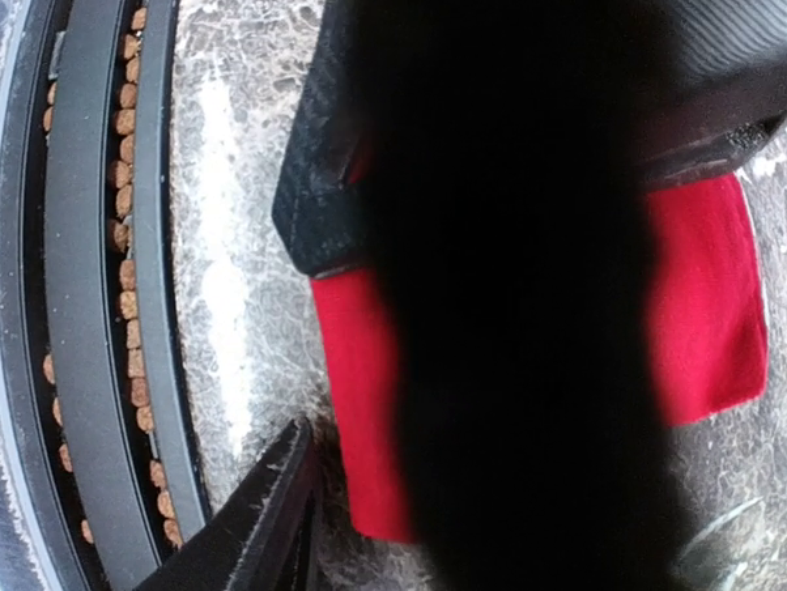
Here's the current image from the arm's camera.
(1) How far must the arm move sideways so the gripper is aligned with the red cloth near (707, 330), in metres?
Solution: right 0.076 metres
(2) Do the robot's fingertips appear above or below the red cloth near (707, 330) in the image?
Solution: below
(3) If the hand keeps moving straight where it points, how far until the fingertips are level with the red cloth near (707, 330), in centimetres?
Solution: 2.4 centimetres
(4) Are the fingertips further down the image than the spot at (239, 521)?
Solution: no
